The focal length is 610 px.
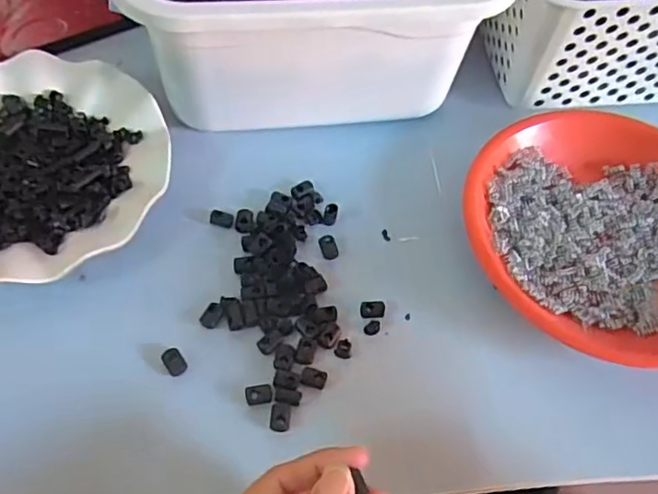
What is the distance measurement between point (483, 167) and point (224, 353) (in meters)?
0.217

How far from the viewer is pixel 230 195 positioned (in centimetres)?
41.5

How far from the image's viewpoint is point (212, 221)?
40.2cm

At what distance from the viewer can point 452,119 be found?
471 mm

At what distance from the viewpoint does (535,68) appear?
0.439 metres

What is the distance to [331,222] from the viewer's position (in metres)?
0.415

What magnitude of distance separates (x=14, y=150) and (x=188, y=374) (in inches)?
7.66

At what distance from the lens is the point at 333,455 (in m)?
0.290

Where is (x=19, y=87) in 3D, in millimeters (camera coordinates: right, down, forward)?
(-218, -113, 427)

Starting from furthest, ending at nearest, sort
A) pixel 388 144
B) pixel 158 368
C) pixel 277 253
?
pixel 388 144
pixel 277 253
pixel 158 368

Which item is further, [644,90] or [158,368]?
[644,90]

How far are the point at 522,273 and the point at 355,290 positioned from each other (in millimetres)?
109

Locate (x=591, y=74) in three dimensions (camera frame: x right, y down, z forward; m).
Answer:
(0.193, -0.127, 0.446)

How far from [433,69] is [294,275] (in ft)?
0.583

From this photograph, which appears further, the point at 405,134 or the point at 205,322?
the point at 405,134

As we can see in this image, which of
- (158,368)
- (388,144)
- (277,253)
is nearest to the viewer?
(158,368)

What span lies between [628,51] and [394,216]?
0.661 feet

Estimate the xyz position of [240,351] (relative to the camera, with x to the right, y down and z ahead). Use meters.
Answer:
(-0.053, 0.062, 0.360)

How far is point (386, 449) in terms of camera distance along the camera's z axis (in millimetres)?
346

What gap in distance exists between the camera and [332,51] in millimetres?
378

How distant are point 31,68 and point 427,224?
0.989 feet

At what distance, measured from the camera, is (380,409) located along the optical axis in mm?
358
